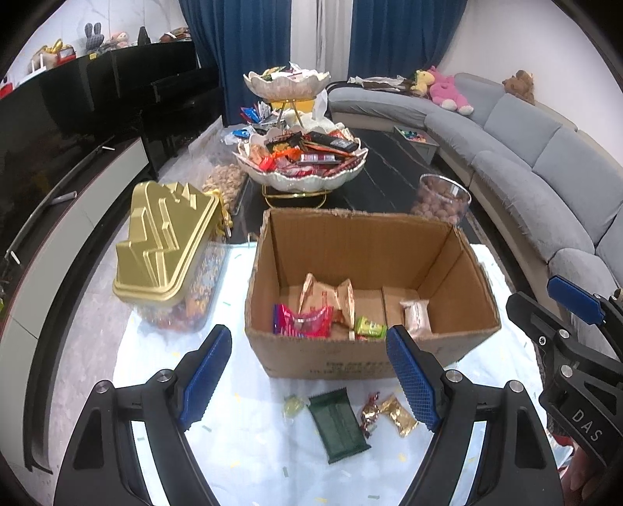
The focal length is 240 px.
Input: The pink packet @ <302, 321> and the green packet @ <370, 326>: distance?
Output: 9.6 centimeters
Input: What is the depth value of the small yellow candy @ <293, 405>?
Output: 25.3 centimeters
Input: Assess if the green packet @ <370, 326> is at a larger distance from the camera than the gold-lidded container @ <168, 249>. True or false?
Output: true
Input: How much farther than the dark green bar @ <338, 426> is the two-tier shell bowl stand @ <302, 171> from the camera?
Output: 19.2 centimeters
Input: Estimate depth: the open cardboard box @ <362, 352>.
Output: 18.3 centimeters
